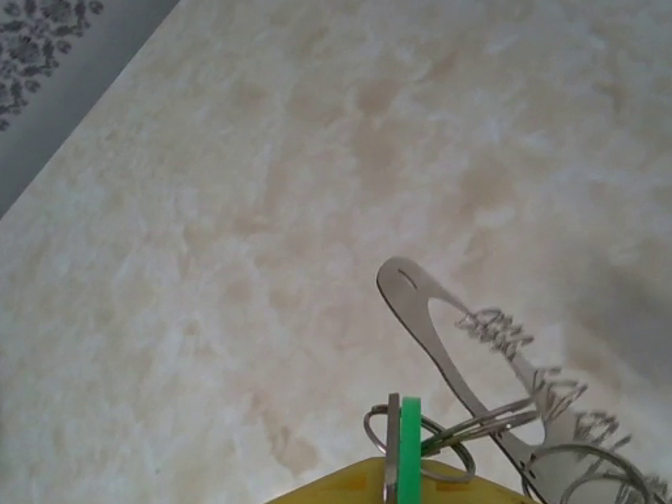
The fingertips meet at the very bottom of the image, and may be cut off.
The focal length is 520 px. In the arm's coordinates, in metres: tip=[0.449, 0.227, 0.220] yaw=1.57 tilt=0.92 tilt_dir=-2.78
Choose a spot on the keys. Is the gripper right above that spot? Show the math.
Keys: pixel (409, 458)
Spot straight below the gripper: (567, 496)
Error right in the image ≈ 0.013 m (measured in the arm's xy plane; from this camera angle, the point appears left of the landing spot)
Error up in the image ≈ 0.002 m
Image right, in the arm's axes = (cos(yaw), sin(yaw)) = (cos(1.57), sin(1.57)) = (0.001, 1.000)
Image up, in the arm's axes = (-sin(yaw), cos(yaw)) = (-1.000, 0.001)
Move = error right × image right + error up × image up = 0.013 × (0.001, 1.000) + 0.002 × (-1.000, 0.001) = (-0.002, 0.013) m
Goal = tip + move = (0.449, 0.227) + (-0.002, 0.013) = (0.447, 0.240) m
Length of the move = √((-0.002)² + 0.013²) = 0.013 m
Lined up (within 0.02 m)? 0.013 < 0.02, so yes
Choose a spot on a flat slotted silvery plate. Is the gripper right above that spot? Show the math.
Flat slotted silvery plate: pixel (420, 306)
Spot straight below the gripper: (567, 496)
Error right in the image ≈ -0.079 m
Error up in the image ≈ 0.117 m
Image right, in the arm's axes = (cos(yaw), sin(yaw)) = (cos(1.57), sin(1.57)) = (0.001, 1.000)
Image up, in the arm's axes = (-sin(yaw), cos(yaw)) = (-1.000, 0.001)
Move = error right × image right + error up × image up = -0.079 × (0.001, 1.000) + 0.117 × (-1.000, 0.001) = (-0.117, -0.079) m
Goal = tip + move = (0.449, 0.227) + (-0.117, -0.079) = (0.332, 0.148) m
Length of the move = √((-0.117)² + (-0.079)²) = 0.141 m
Lined up (within 0.02 m)? 0.141 ≥ 0.02, so no
